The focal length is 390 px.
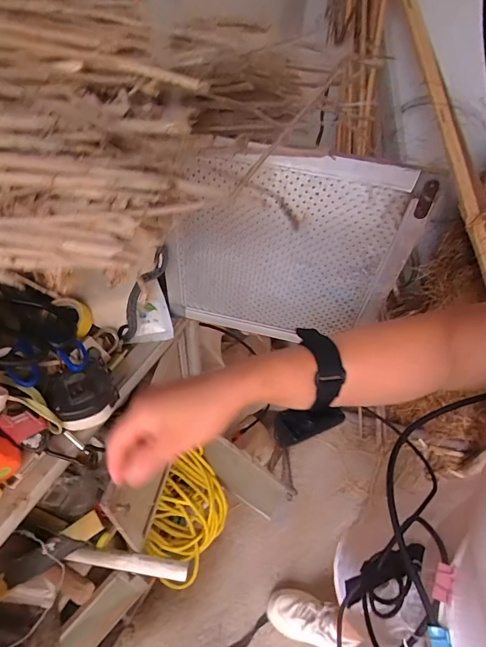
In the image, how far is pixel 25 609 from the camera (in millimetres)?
510

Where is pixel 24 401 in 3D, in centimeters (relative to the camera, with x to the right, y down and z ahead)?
(-22.0, 7.9, 38.9)

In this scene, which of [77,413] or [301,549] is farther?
[301,549]

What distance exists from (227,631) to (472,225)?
1.392 metres

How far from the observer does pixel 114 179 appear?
172mm

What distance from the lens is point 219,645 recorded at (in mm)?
1048

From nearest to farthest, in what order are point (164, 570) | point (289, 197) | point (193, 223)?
point (289, 197)
point (193, 223)
point (164, 570)

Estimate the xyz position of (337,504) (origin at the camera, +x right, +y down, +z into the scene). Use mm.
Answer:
(316, 605, 1293)

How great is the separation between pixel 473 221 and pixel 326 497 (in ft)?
3.306

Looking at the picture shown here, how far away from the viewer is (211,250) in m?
0.455

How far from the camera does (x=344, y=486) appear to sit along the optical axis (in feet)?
4.369

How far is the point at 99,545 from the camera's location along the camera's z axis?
58.3 cm

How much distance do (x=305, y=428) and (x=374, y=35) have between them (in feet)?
3.432

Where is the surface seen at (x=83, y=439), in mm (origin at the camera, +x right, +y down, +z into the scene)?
(-179, 130, 434)

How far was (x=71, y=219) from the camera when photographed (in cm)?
17.3

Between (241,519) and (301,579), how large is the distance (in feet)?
0.795

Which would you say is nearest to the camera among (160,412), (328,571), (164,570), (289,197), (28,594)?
(160,412)

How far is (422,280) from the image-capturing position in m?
1.599

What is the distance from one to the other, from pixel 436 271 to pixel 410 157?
466 mm

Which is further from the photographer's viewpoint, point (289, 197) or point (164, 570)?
point (164, 570)

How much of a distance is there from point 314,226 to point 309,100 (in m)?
0.895

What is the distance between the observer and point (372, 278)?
0.430 meters

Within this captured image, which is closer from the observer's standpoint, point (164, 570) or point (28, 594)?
point (28, 594)
